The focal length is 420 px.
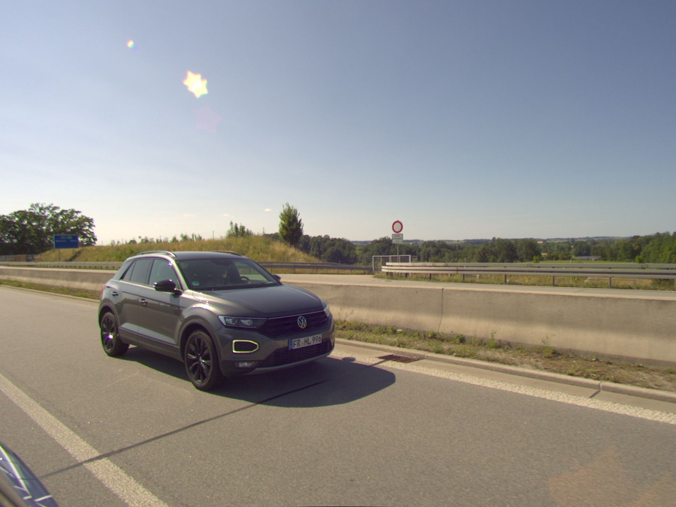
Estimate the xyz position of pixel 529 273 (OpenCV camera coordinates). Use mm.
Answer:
(8073, 840, 17681)

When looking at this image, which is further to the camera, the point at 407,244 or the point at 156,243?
the point at 156,243

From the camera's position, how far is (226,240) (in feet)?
175

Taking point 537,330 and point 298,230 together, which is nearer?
point 537,330

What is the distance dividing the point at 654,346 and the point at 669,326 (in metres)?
0.29

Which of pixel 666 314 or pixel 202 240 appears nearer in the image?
pixel 666 314

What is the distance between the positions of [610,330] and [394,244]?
20053mm

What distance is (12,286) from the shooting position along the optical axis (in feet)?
84.4

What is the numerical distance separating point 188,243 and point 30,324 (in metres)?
55.1

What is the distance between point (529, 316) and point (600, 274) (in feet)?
39.3

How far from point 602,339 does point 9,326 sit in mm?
11759

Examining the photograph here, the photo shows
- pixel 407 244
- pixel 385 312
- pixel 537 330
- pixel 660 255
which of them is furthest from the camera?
pixel 660 255

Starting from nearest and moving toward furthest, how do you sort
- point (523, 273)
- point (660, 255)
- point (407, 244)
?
point (523, 273), point (407, 244), point (660, 255)

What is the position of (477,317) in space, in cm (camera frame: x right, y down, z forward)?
(225, 100, 676)

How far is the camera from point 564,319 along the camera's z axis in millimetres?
5976

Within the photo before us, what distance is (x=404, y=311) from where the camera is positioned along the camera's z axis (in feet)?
25.3

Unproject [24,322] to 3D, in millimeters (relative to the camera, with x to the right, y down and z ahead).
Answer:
(-7735, 1659, 10521)

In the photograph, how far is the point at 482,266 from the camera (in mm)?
19276

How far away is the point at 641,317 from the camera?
5309 millimetres

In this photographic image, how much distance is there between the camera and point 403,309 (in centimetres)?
767

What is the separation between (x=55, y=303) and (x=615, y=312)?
17.1 m

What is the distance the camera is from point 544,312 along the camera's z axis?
20.0 feet

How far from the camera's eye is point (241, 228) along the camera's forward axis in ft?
174
